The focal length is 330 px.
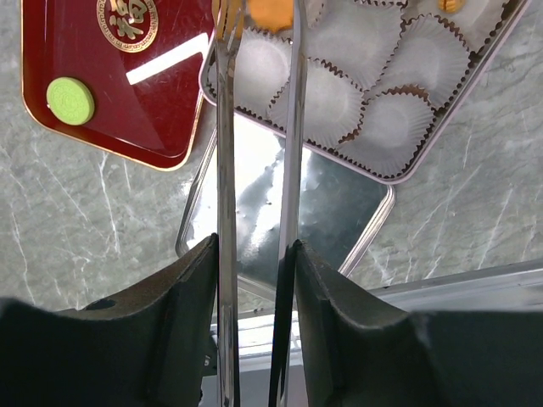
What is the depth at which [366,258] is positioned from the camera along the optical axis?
360 millimetres

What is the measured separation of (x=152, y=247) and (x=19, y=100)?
201 mm

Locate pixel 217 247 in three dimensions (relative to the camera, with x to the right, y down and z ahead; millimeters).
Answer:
(-22, 17, 138)

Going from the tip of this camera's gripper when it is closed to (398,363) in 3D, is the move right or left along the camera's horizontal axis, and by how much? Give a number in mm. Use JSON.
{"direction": "right", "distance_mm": 22}

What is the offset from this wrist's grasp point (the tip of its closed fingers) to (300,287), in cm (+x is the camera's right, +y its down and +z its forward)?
(1.7, 1.3, -2.4)

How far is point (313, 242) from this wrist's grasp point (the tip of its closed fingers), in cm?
21.7

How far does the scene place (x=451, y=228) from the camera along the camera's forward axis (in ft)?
1.09

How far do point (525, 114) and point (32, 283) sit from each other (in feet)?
1.94

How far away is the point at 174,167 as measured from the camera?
0.32 m

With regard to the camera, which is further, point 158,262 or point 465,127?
point 158,262

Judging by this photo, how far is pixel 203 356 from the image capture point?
11.7 cm

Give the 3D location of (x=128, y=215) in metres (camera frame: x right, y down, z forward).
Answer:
(-0.161, 0.012, 0.375)

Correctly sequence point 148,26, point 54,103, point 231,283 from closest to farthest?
1. point 231,283
2. point 148,26
3. point 54,103

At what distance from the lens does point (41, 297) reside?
449 millimetres

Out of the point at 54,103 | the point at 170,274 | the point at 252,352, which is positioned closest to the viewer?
the point at 170,274

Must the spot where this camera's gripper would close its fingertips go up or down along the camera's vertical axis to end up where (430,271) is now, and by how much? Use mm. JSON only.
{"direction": "down", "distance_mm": 54}

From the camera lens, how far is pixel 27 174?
36.8 cm

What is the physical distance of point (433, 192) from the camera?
32.0cm

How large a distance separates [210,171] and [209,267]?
227 millimetres

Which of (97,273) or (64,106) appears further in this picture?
(97,273)

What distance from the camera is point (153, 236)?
0.38 metres

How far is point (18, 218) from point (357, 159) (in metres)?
0.40

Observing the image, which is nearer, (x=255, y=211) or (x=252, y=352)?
(x=255, y=211)

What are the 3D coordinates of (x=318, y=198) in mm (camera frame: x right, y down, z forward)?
(49, -7, 337)

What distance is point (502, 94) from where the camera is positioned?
10.93 inches

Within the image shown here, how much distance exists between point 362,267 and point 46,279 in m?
0.40

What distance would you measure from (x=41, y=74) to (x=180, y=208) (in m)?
0.18
